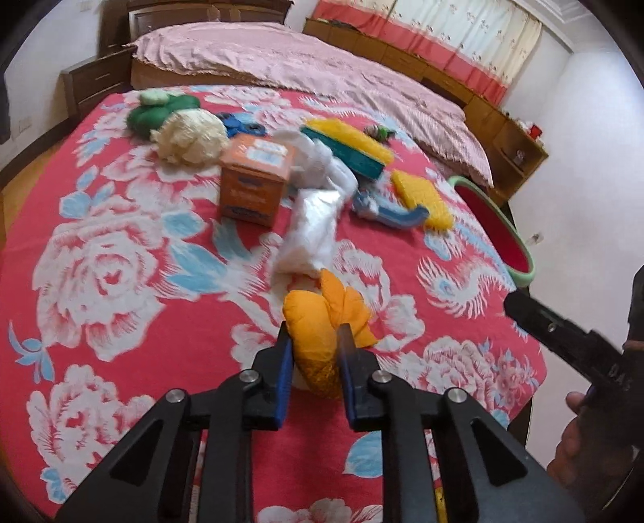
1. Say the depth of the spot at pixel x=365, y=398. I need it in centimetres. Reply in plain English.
The distance from the camera to the spot at pixel x=365, y=398 is 7 centimetres.
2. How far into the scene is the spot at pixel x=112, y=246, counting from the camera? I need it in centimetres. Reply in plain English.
The spot at pixel x=112, y=246 lies at roughly 13 centimetres from the camera.
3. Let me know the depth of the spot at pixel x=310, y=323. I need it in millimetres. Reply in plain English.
The camera sees the spot at pixel x=310, y=323 at a depth of 104 millimetres.
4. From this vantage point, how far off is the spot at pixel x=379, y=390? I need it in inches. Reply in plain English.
The distance from the camera to the spot at pixel x=379, y=390 is 3 inches.
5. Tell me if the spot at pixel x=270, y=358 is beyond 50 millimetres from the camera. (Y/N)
Y
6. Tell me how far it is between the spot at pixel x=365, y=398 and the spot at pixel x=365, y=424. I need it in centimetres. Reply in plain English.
The spot at pixel x=365, y=424 lies at a distance from the spot at pixel x=365, y=398 of about 1 centimetre.
